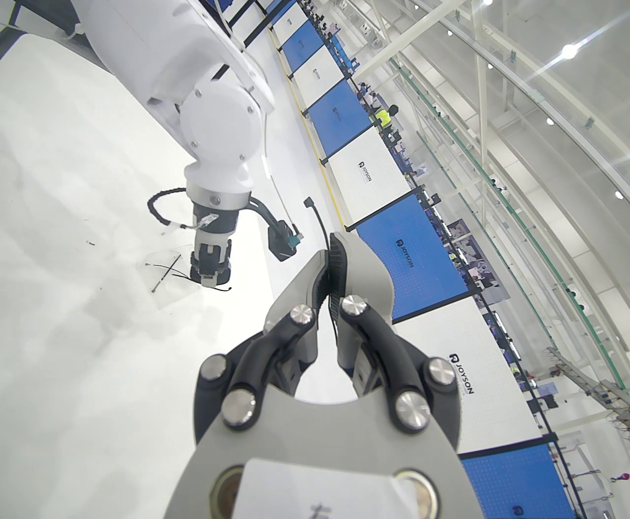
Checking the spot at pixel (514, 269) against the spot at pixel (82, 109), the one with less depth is the spot at pixel (82, 109).
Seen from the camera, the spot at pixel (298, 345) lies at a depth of 0.08 metres.
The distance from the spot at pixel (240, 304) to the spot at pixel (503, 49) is 5.90 metres.
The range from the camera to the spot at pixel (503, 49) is 3.78 metres.
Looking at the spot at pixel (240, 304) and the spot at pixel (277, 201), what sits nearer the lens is the spot at pixel (240, 304).
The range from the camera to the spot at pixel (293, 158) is 3.47 metres.
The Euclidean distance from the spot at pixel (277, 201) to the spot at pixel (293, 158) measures 1.26 metres.
